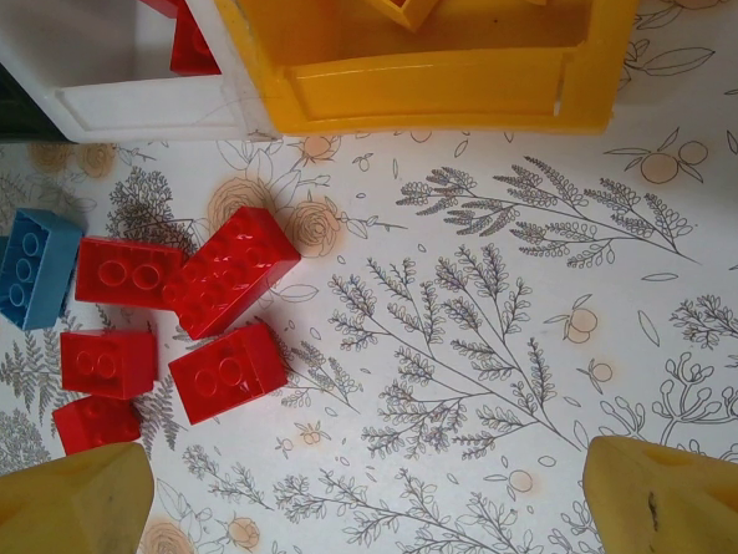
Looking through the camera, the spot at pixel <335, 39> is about 20.0 cm away.
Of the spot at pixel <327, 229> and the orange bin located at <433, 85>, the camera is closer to the orange bin located at <433, 85>.
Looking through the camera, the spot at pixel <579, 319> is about 18.4 cm away.
